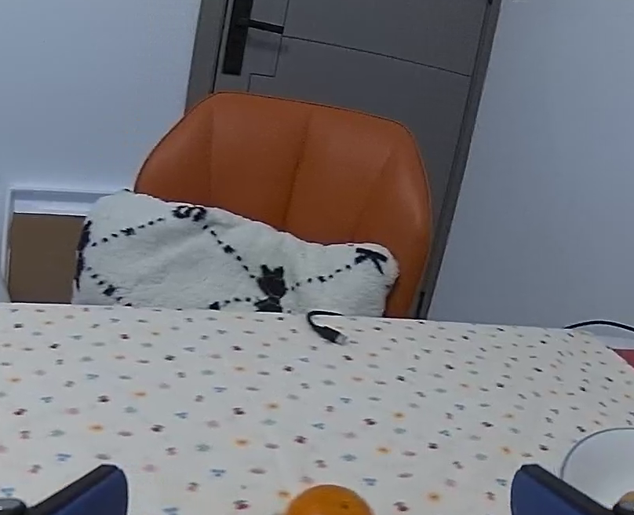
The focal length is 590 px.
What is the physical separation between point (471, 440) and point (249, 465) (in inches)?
6.23

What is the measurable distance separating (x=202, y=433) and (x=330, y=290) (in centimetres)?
51.3

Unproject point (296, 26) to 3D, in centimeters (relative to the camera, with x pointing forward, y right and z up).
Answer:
(160.6, -5.8, 67.4)

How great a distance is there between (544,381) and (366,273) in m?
0.40

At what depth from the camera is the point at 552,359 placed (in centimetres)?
53.4

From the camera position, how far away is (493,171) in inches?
67.33

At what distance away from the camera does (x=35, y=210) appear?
1504 mm

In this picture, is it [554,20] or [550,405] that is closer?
[550,405]

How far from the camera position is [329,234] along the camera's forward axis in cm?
96.4

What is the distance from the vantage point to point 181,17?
1.53 metres

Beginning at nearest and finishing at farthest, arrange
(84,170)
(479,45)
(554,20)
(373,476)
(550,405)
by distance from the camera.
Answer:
(373,476), (550,405), (554,20), (84,170), (479,45)

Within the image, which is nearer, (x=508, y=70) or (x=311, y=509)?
(x=311, y=509)

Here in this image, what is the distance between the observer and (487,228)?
5.645ft

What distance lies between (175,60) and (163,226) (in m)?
0.91

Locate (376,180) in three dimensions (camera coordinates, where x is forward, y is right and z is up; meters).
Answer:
(0.935, 0.095, 0.124)

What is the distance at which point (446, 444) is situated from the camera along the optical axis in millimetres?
375

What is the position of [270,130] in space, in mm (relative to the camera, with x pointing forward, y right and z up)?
(977, -79, 216)

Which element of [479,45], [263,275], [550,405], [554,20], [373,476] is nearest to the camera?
[373,476]

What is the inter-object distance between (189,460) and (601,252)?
46.85 inches

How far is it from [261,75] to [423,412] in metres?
1.40

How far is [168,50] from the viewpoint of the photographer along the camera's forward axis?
61.05 inches

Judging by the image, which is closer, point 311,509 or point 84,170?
point 311,509

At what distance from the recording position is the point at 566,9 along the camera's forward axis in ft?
4.56
